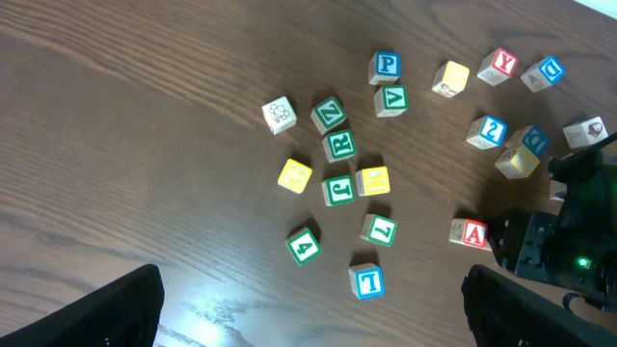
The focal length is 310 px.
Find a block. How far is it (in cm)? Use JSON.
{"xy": [448, 82], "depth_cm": 38.5}
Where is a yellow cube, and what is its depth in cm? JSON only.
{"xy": [296, 173], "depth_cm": 35.1}
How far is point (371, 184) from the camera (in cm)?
36.0
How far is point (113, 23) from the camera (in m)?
0.374
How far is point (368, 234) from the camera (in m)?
0.357
